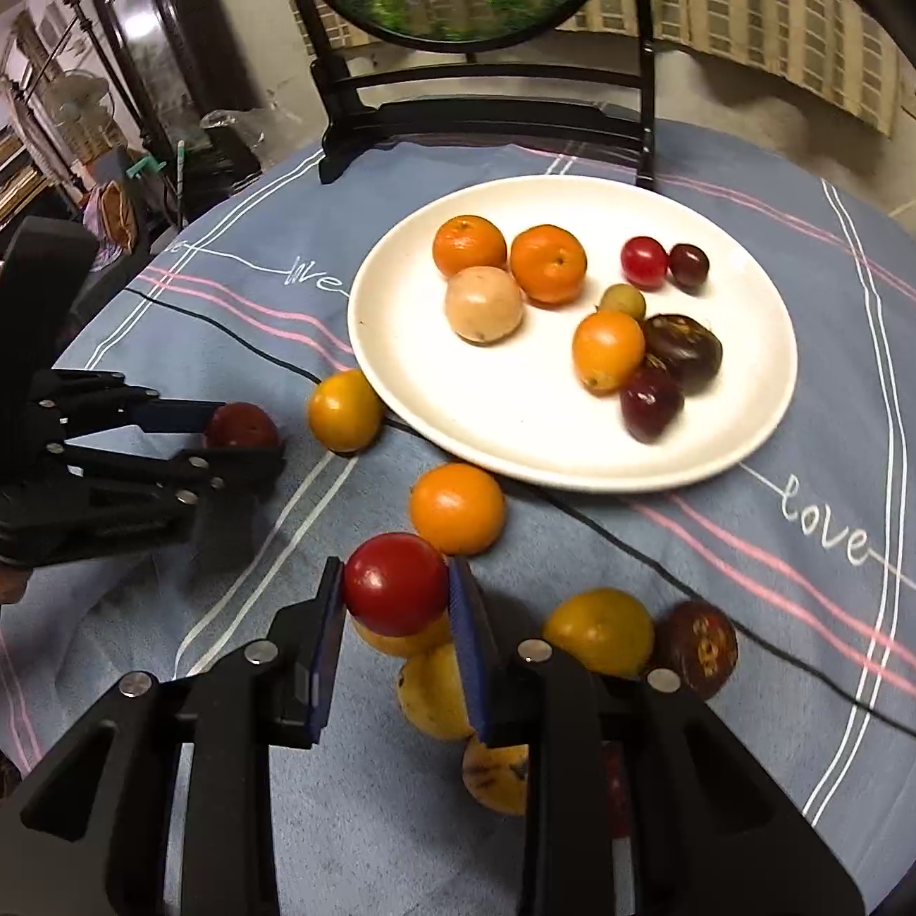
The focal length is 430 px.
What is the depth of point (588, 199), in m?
0.251
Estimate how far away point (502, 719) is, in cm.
6.3
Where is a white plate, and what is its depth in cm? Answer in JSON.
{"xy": [509, 405], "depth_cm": 20.5}
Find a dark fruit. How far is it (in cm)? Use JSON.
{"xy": [677, 342], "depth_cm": 16.8}
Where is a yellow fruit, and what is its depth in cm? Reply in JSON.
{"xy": [430, 695], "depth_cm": 13.0}
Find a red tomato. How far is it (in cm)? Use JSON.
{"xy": [395, 580], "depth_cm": 10.7}
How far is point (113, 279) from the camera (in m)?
1.454
